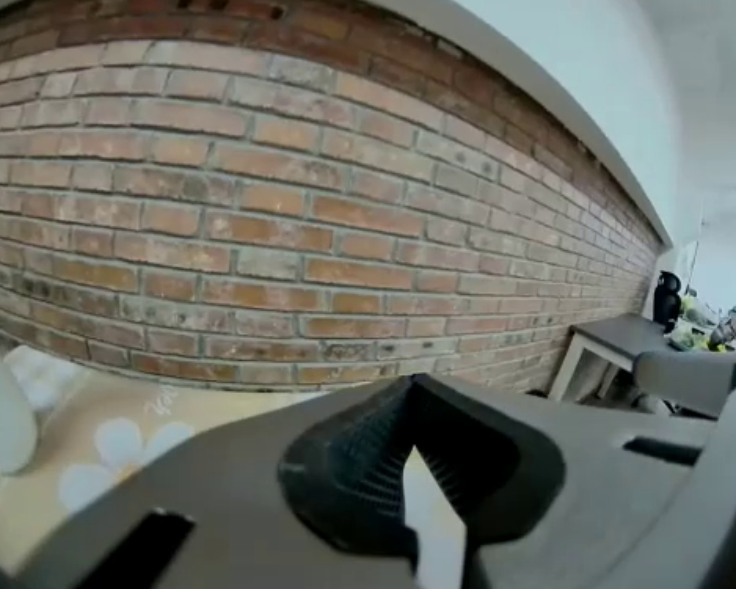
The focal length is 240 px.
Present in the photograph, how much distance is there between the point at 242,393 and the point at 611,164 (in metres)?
1.27

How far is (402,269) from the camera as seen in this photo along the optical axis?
0.52 meters

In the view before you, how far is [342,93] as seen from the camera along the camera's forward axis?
354mm

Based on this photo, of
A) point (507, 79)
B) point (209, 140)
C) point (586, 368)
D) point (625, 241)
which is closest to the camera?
point (209, 140)

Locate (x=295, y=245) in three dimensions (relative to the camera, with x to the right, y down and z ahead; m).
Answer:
(-0.138, -0.089, 0.439)

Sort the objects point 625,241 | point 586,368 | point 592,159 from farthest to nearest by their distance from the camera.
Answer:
point 586,368 → point 625,241 → point 592,159

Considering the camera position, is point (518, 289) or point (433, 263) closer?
point (433, 263)

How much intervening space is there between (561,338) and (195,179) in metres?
1.33

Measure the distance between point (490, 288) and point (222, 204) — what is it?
667 millimetres

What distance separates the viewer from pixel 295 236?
433 mm

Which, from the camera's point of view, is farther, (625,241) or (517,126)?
(625,241)

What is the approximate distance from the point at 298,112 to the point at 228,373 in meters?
0.54

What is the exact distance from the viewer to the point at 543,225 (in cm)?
60.4

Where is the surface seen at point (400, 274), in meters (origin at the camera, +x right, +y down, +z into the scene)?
(0.072, -0.045, 0.520)

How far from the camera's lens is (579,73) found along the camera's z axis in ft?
0.94

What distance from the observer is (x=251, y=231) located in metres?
0.41

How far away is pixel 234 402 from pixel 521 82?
2.834ft

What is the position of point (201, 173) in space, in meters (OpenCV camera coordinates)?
(-0.300, -0.198, 0.349)

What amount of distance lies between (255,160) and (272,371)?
0.42 metres

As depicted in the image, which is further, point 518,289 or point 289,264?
point 518,289

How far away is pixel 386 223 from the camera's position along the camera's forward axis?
47.0cm

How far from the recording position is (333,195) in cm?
42.4

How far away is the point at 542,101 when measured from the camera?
39.2cm
